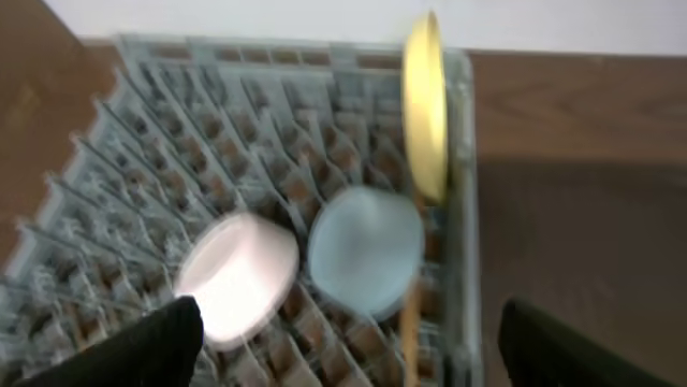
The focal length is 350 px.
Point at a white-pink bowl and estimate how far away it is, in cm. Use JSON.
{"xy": [237, 273], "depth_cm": 27.9}
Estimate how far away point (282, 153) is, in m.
0.449
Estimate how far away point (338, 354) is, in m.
0.342
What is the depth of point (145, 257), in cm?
40.2
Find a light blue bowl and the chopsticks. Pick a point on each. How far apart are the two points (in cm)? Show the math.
Light blue bowl: pixel (367, 249), depth ≈ 30.5 cm
Chopsticks: pixel (410, 324), depth ≈ 34.4 cm
Offset across the image ≈ 9.1 cm
Depth offset = 34.4 - 30.5 = 3.9 cm
Total distance = √(offset across the image² + depth offset²) = √(9.1² + 3.9²) = 9.9 cm
